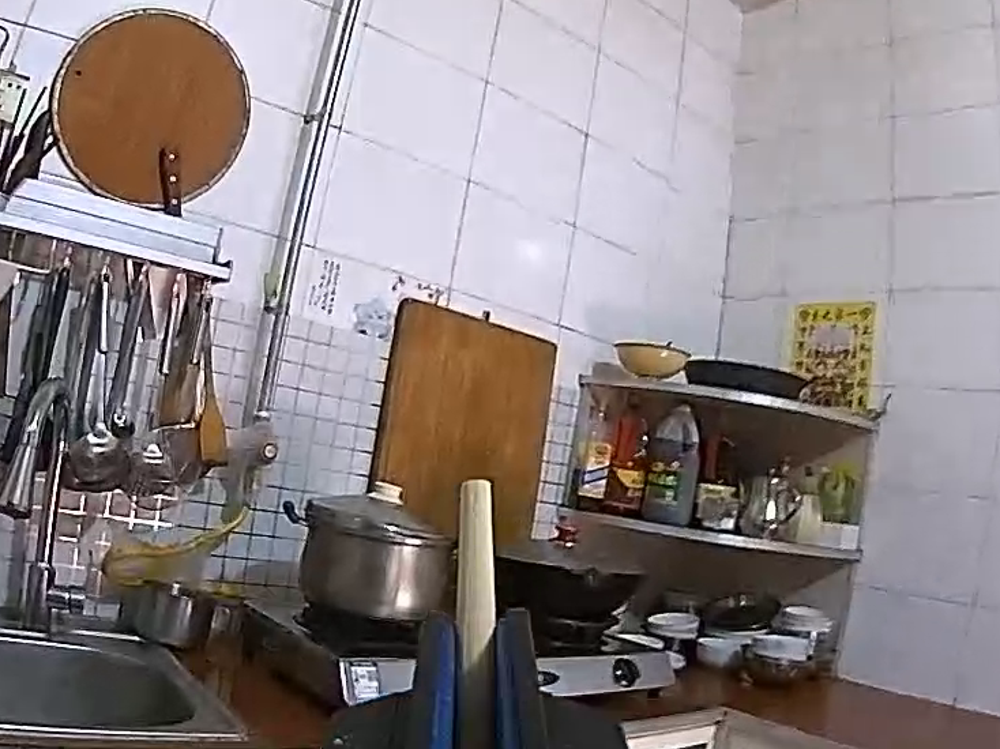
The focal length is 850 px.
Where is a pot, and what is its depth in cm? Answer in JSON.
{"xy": [371, 556], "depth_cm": 123.7}
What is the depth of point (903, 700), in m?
1.683
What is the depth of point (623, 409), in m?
2.019
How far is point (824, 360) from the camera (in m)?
2.076
